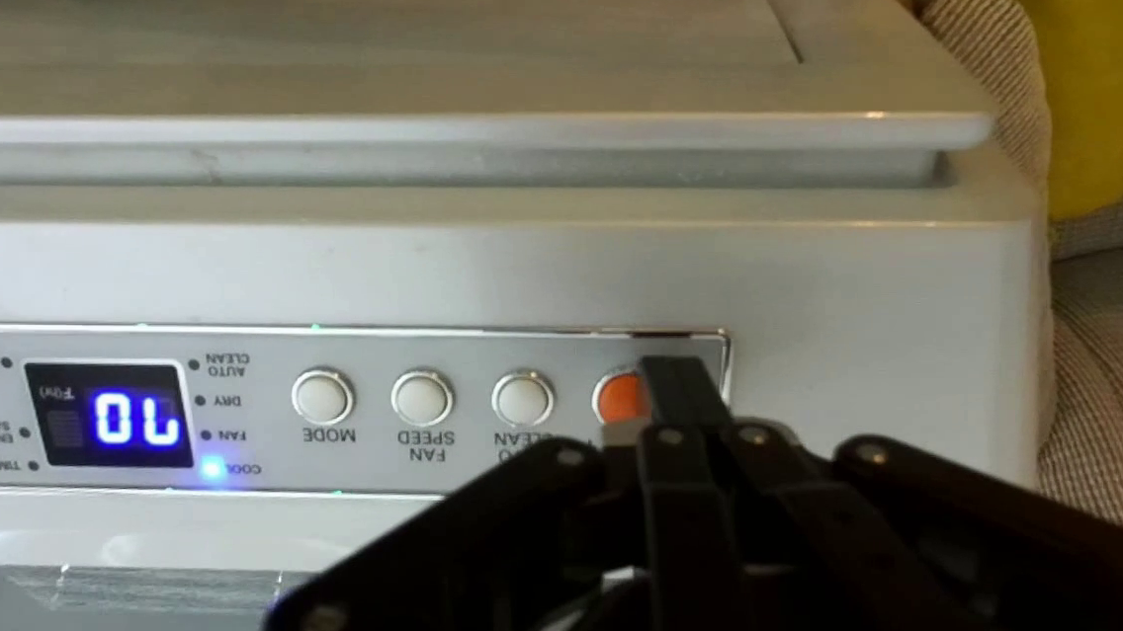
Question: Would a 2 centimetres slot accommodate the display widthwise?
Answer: nope

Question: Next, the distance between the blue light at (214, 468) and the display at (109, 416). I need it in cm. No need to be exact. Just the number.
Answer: 3

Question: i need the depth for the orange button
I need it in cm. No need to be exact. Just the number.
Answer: 18

